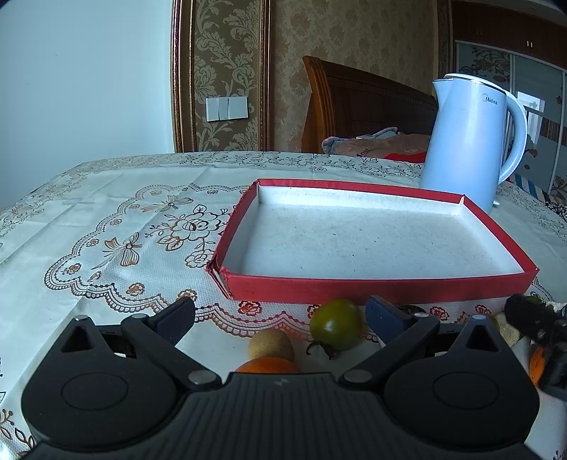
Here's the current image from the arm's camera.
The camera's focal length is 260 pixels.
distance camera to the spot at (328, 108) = 111 cm
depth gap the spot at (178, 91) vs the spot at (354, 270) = 51 cm
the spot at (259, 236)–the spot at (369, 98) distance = 140 cm
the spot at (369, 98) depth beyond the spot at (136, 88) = 60 cm
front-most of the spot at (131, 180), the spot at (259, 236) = the spot at (259, 236)
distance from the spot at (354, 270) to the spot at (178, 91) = 84 cm
